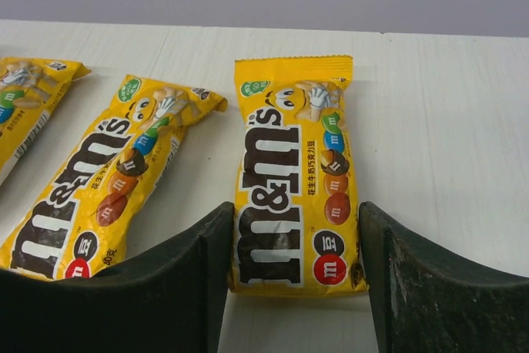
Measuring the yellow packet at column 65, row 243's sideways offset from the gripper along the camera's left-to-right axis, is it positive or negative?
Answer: Negative.
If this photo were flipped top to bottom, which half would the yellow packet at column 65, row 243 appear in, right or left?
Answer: Left.
